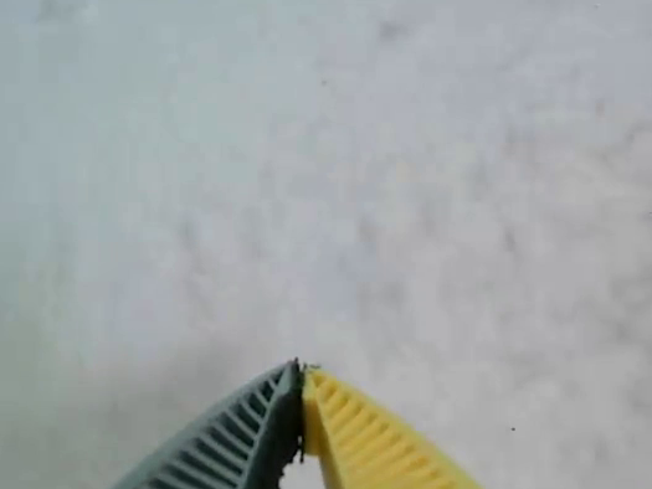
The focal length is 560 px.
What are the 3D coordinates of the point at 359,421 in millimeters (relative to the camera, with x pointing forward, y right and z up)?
(105, 6, -34)

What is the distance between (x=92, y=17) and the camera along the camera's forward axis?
0.231 metres

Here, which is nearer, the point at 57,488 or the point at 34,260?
the point at 57,488

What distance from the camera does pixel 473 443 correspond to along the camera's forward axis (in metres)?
0.150

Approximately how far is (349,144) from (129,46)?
9.8 centimetres

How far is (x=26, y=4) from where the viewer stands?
0.238 metres

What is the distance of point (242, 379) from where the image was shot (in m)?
0.163

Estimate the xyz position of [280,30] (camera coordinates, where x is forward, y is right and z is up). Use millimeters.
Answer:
(218, -18, 82)

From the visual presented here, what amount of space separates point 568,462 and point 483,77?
12.9cm

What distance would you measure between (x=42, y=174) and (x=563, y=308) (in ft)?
0.585

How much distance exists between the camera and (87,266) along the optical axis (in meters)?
0.183

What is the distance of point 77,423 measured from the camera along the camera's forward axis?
16.1 centimetres

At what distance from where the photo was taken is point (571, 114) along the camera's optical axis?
190 millimetres

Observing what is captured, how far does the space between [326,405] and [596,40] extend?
0.169 metres

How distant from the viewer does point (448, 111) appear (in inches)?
7.69

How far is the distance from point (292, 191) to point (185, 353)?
2.46 inches

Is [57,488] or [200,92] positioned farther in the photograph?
[200,92]

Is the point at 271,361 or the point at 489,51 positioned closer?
the point at 271,361

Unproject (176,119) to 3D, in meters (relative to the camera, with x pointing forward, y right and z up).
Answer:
(0.206, -0.054, 0.045)

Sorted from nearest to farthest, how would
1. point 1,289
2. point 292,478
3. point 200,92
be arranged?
1. point 292,478
2. point 1,289
3. point 200,92

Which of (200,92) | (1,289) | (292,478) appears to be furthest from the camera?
(200,92)

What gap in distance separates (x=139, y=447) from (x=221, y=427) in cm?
6.9

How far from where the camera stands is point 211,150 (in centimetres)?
19.9
